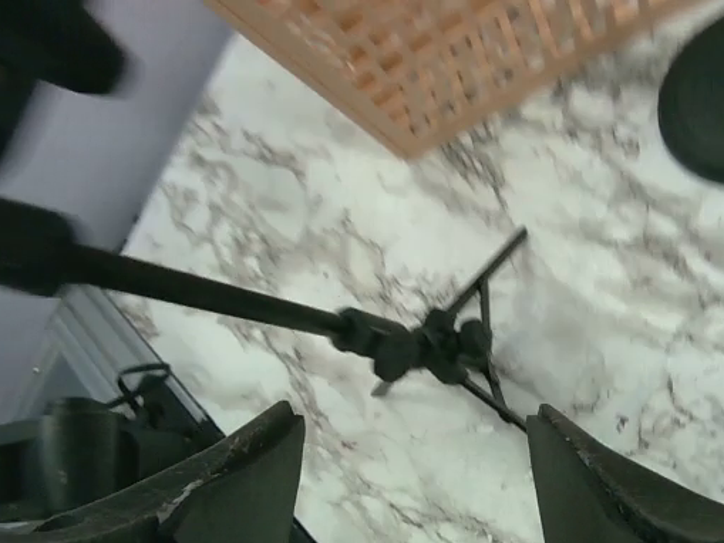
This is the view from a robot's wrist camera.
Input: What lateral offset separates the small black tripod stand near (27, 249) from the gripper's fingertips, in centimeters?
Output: Something like 9 centimeters to the left.
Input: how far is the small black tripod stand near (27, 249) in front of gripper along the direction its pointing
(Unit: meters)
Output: Still 0.02 meters.
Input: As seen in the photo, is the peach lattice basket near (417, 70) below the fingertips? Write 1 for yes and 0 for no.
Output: 0.
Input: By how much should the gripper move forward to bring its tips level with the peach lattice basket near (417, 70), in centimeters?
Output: 27 centimeters from the fingertips.
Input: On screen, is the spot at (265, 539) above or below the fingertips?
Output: The spot at (265, 539) appears below the fingertips in the photo.
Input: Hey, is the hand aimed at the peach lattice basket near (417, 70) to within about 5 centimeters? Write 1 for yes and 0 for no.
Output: 1
